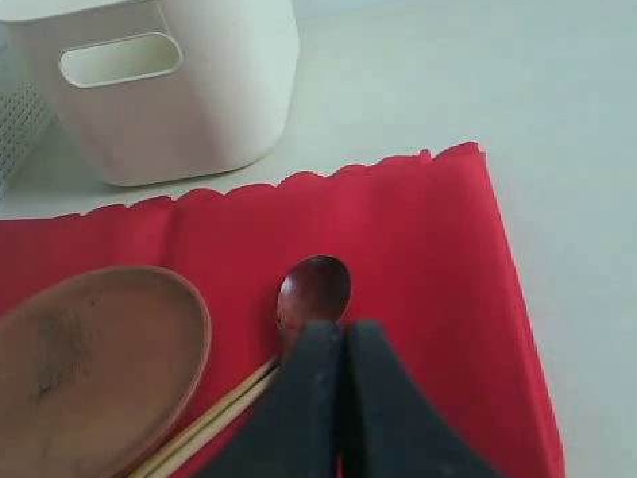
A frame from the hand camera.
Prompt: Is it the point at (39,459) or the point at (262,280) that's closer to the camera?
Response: point at (39,459)

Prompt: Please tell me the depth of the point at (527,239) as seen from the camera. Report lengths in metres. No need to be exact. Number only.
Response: 0.37

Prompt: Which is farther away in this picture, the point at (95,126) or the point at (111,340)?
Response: point at (95,126)

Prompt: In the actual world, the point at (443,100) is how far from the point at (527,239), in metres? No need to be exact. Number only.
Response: 0.17

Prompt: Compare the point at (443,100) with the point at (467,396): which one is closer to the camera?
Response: point at (467,396)

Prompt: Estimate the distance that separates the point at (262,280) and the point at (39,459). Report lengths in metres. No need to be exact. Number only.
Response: 0.14

